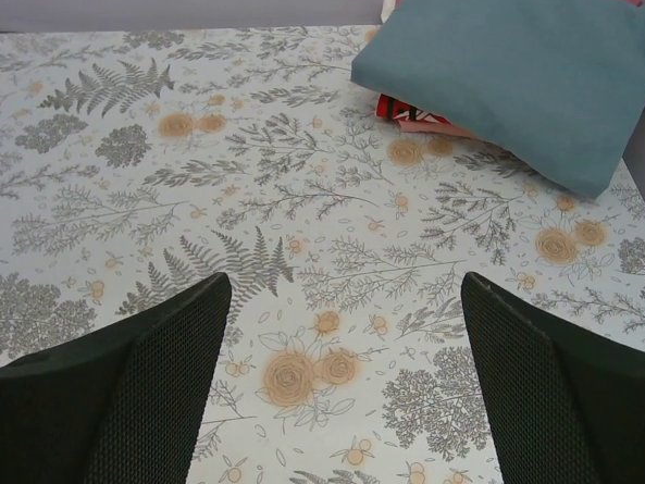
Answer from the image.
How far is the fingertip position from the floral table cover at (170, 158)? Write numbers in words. thirty-eight centimetres
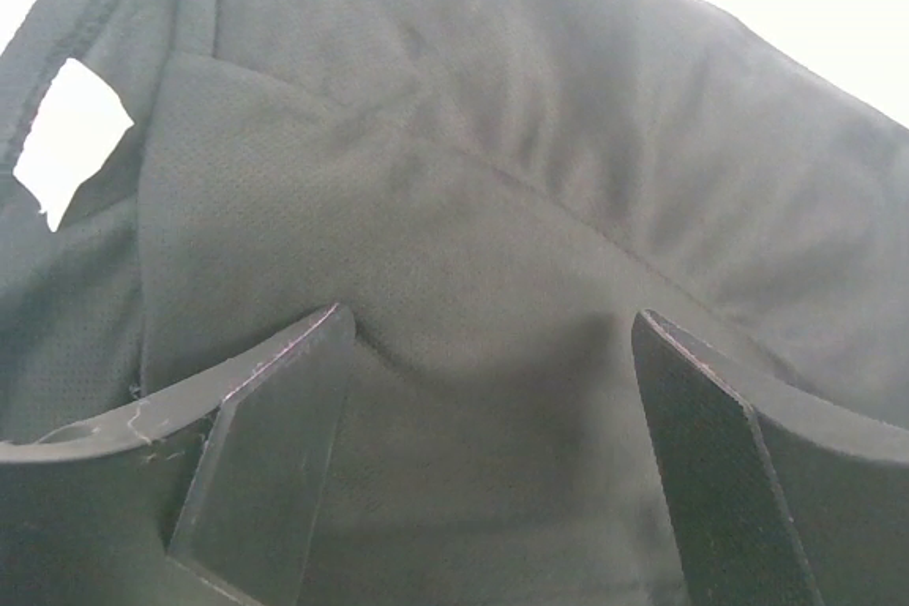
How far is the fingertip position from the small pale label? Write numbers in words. ten centimetres
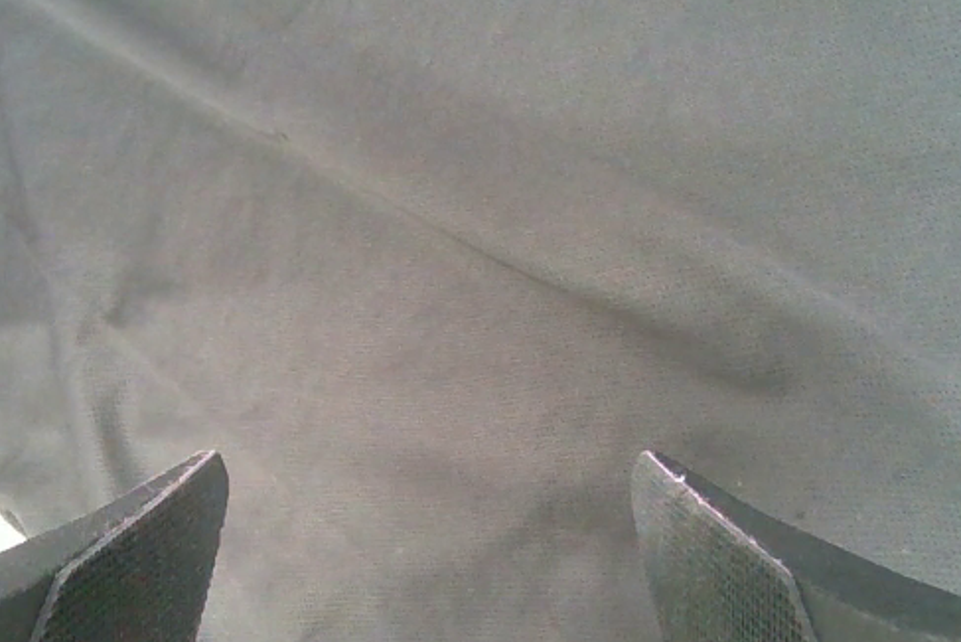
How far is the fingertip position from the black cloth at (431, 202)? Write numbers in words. ten centimetres
